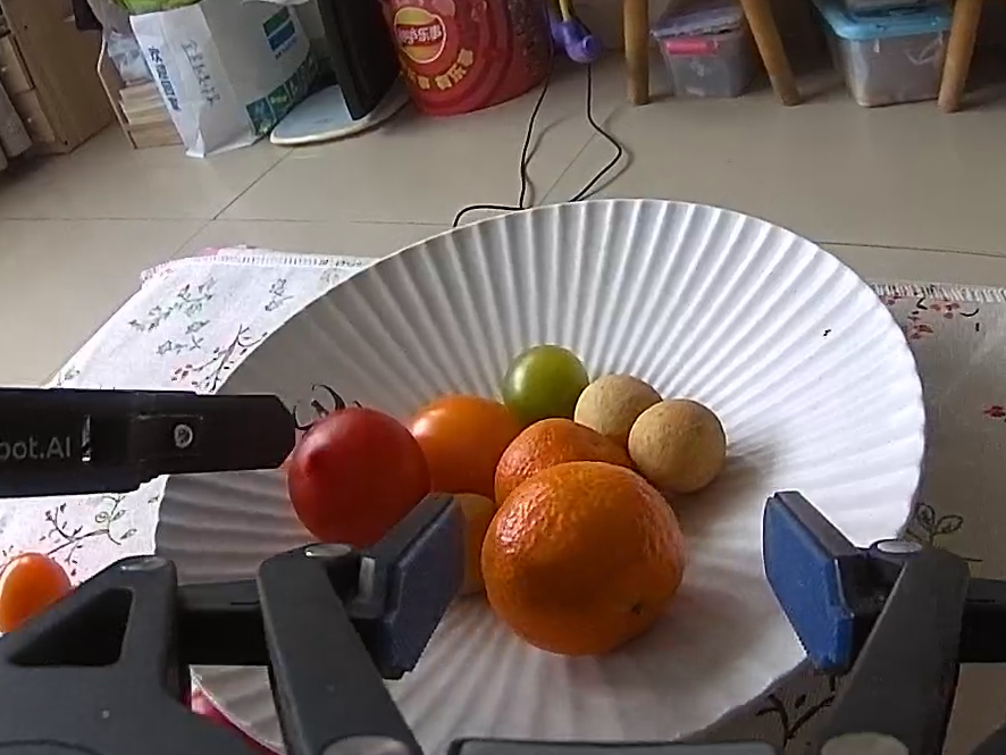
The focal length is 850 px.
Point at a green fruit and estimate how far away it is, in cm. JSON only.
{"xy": [547, 380], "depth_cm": 23.5}
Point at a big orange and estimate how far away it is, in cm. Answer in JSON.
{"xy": [585, 548], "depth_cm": 15.5}
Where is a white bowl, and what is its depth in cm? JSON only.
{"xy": [723, 308], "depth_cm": 24.7}
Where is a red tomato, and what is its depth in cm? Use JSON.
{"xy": [358, 472], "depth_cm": 19.6}
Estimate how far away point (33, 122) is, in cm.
168.9
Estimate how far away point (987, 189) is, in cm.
85.3
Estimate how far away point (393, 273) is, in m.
0.280
